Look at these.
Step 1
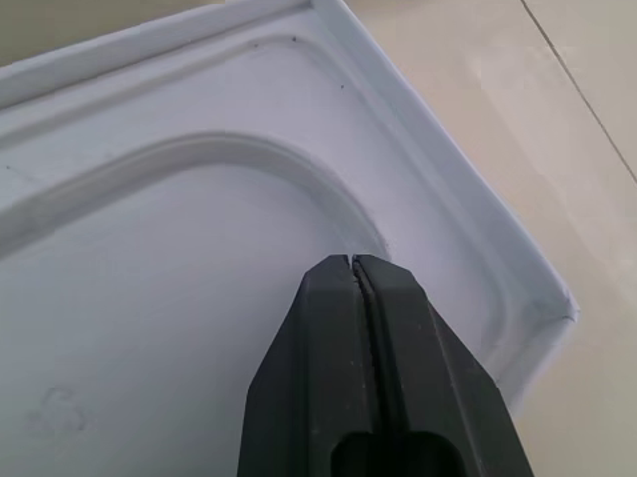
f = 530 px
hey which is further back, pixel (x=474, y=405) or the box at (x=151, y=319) The box at (x=151, y=319).
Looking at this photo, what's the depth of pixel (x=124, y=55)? 0.105 m.
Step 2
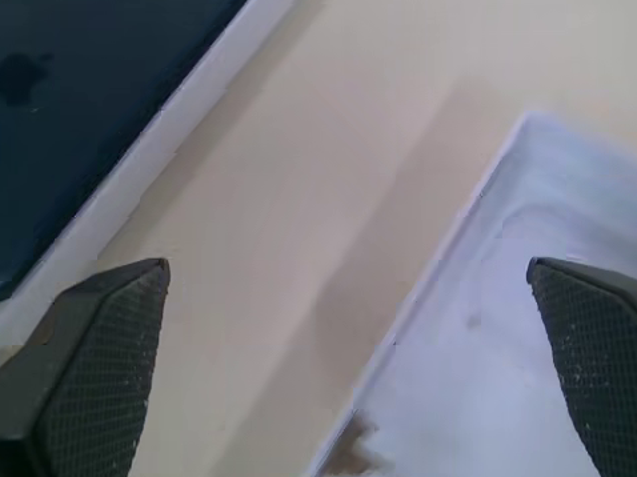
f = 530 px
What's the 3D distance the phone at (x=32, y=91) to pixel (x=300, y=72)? 0.085 m.
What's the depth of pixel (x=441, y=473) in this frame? 0.144 m.
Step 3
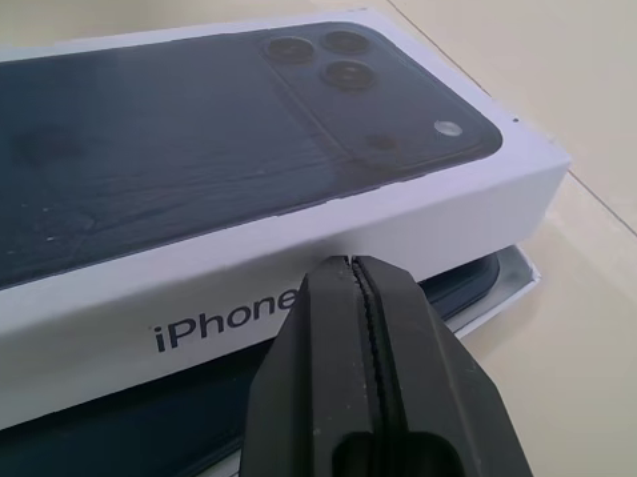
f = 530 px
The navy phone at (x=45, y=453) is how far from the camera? 0.095 m.
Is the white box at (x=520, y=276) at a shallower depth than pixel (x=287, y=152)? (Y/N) N.
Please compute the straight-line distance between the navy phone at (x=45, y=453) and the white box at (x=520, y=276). 0.142 m.
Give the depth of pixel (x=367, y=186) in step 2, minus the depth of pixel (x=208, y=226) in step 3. 0.073 m.
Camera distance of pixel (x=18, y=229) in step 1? 0.087 m.
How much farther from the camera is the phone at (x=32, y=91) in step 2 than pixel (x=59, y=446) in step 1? 0.080 m.
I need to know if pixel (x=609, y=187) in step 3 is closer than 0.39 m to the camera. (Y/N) Y.
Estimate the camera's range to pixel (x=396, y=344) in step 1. 0.067 m.
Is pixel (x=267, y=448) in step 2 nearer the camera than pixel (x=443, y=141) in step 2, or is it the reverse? Pixel (x=267, y=448) in step 2.
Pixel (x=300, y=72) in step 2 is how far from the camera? 0.179 m.
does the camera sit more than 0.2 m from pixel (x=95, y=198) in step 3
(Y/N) N.
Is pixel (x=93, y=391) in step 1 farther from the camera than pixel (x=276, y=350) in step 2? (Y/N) N.
